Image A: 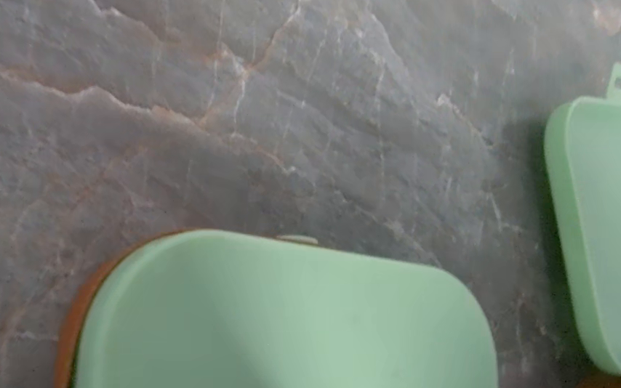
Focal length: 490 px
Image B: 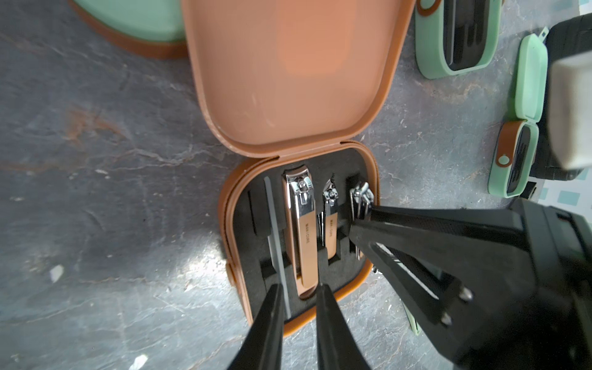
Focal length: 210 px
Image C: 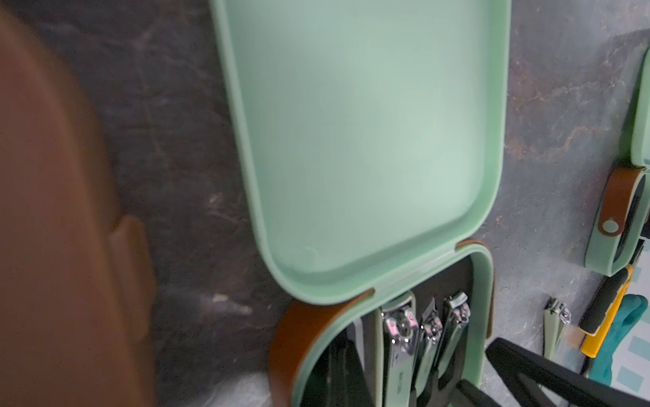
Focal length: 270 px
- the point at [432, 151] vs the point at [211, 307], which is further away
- The point at [432, 151].
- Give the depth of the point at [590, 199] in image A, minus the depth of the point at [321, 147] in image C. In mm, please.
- 159 mm.
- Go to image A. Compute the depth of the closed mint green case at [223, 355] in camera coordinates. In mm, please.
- Roughly 88 mm.
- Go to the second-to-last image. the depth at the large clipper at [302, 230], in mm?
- Roughly 123 mm.
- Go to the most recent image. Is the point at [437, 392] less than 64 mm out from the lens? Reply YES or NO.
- NO.
